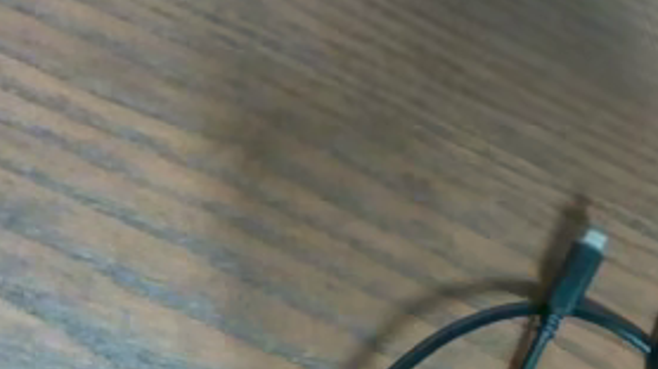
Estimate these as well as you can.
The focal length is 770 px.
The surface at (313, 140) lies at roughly 242mm from the camera.
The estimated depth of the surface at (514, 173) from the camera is 248mm.
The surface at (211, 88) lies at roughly 241mm from the camera.
